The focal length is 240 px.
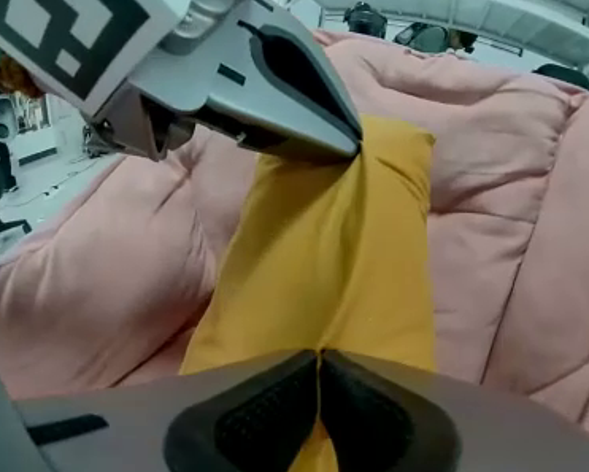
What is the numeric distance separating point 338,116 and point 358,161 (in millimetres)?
30

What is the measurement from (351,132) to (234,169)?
0.688 ft

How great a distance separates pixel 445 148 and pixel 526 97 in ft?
0.412

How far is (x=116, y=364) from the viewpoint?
0.781 feet

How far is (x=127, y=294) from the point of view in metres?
0.241

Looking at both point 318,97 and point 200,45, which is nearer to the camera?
point 200,45

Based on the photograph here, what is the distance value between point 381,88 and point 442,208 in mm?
173

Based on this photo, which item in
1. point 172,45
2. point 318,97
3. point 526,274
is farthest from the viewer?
point 526,274

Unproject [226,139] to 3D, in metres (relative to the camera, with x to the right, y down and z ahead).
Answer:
(-0.091, -0.126, 0.301)

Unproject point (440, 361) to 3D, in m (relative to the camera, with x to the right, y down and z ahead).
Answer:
(0.151, 0.135, 0.210)

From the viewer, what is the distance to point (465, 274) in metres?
0.222

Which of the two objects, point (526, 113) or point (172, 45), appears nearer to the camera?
point (172, 45)

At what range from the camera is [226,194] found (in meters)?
0.316

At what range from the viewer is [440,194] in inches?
10.02

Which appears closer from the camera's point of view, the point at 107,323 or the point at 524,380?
the point at 524,380

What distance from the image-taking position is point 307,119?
115 millimetres

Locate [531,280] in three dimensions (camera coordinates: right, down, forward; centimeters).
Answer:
(23.2, 4.6, 17.1)

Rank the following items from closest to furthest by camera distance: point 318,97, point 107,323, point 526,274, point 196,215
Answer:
point 318,97 → point 526,274 → point 107,323 → point 196,215

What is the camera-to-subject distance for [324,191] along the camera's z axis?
139 mm

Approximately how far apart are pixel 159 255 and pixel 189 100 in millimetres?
237

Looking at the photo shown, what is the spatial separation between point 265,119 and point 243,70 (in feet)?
0.077

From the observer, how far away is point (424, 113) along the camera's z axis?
23.9cm

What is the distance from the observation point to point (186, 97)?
72mm
